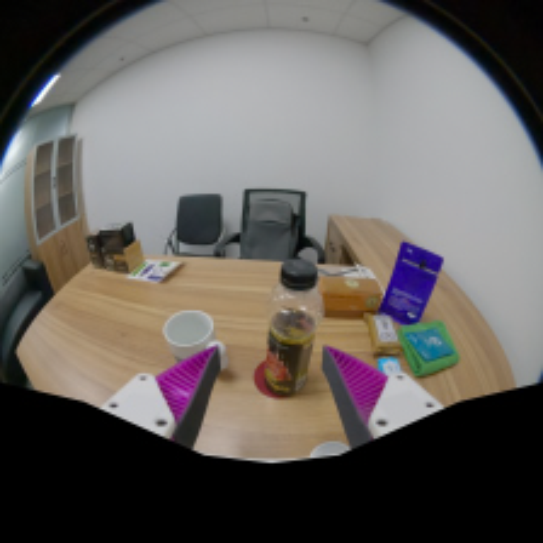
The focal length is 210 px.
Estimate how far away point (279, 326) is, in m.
0.241
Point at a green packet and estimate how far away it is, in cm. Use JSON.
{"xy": [418, 362], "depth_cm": 32.7}
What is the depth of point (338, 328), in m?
0.466
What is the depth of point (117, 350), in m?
0.349
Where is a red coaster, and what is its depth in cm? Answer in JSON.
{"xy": [258, 374], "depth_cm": 35.2}
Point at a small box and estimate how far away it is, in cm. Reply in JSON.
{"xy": [343, 296], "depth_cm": 46.7}
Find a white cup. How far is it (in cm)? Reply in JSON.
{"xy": [187, 335], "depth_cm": 37.9}
